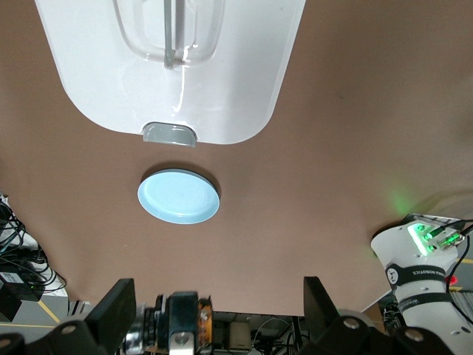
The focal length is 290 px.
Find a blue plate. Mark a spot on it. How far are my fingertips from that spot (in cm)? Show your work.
Where the fingertips would meet: at (219, 282), depth ≈ 16.4 cm
Blue plate: at (178, 196), depth ≈ 67.7 cm
Forward = object depth - fingertip depth = 67.7 - 16.4 = 51.3 cm
Right of the fingertips ≈ -13.0 cm
Down from the fingertips ≈ -1.8 cm
Total distance = √(forward² + right² + down²) = √(51.3² + (-13.0)² + (-1.8)²) = 53.0 cm
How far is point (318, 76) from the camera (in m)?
0.46
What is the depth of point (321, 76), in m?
0.46
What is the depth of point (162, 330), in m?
0.24
